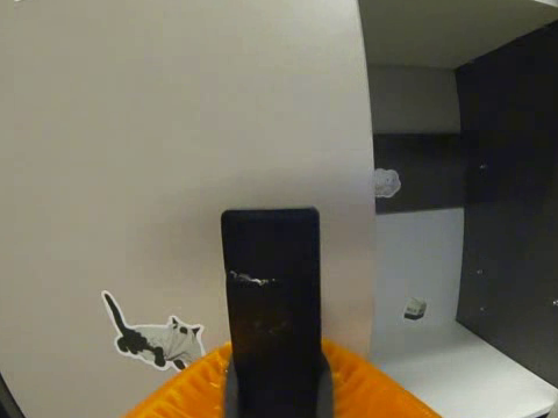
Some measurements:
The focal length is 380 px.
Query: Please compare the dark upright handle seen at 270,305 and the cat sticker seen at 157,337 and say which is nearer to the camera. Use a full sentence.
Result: From the camera's viewpoint, the closer of the dark upright handle seen at 270,305 and the cat sticker seen at 157,337 is the dark upright handle.
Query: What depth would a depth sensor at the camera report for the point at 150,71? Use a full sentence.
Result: Looking through the camera, the point at 150,71 is about 165 millimeters away.
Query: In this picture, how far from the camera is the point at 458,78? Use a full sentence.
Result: Seen from the camera, the point at 458,78 lies at a depth of 456 millimeters.
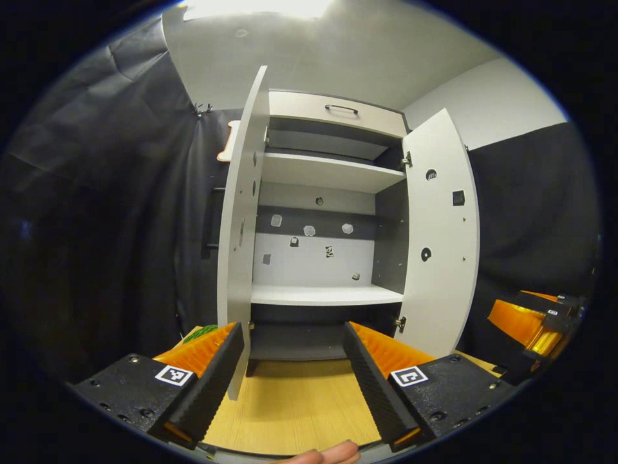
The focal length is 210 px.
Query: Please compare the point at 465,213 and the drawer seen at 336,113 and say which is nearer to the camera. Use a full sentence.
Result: From the camera's viewpoint, the closer of the point at 465,213 and the drawer seen at 336,113 is the point at 465,213.
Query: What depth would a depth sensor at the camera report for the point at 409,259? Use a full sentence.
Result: Looking through the camera, the point at 409,259 is about 573 millimeters away.
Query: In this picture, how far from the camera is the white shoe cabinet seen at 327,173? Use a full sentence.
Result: Seen from the camera, the white shoe cabinet seen at 327,173 lies at a depth of 658 millimeters.
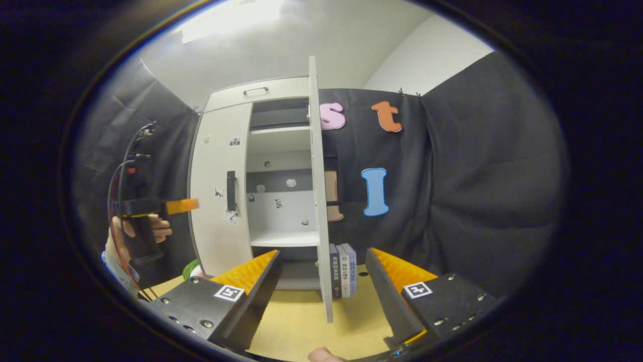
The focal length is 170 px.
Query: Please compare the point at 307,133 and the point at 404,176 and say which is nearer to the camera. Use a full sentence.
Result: From the camera's viewpoint, the closer of the point at 307,133 and the point at 404,176 is the point at 307,133.
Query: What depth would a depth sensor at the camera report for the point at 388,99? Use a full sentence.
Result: Looking through the camera, the point at 388,99 is about 951 millimeters away.
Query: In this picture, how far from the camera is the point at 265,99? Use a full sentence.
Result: Seen from the camera, the point at 265,99 lies at a depth of 510 millimeters.
